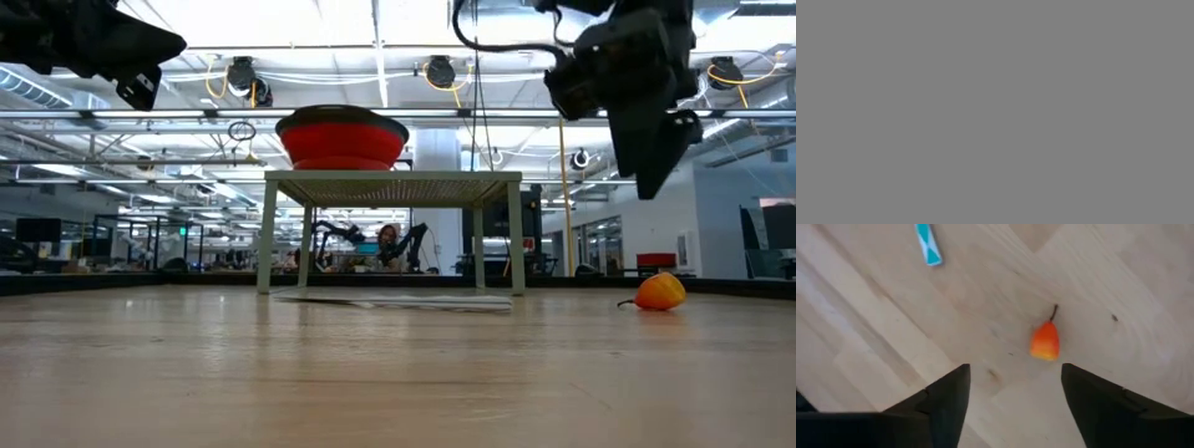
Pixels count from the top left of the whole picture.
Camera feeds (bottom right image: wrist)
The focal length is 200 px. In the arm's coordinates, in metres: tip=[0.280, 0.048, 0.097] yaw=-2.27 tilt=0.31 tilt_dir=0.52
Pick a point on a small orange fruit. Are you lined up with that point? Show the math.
Small orange fruit: pixel (1044, 342)
Where the gripper would land: (1033, 334)
Error right in the image: about 0.012 m
Error up in the image: about -0.004 m
Image right, in the arm's axes = (cos(yaw), sin(yaw)) = (cos(-2.27), sin(-2.27)) = (-0.644, -0.765)
Image up, in the arm's axes = (-sin(yaw), cos(yaw)) = (0.765, -0.644)
Move = error right * image right + error up * image up = 0.012 * (-0.644, -0.765) + (-0.004) * (0.765, -0.644) = (-0.011, -0.007) m
Target = tip + move = (0.280, 0.048) + (-0.011, -0.007) = (0.269, 0.041) m
Length of the move = sqrt((-0.011)^2 + (-0.007)^2) = 0.013 m
Lined up (within 0.02 m)? 0.013 < 0.02, so yes
